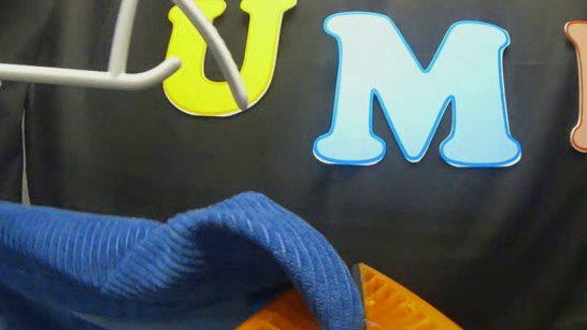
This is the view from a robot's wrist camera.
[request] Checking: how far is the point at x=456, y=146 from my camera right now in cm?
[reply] Approx. 52 centimeters.
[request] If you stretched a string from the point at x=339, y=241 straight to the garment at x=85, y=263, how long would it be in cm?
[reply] Approx. 50 centimeters.
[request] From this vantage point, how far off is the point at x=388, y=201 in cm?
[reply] Approx. 56 centimeters.
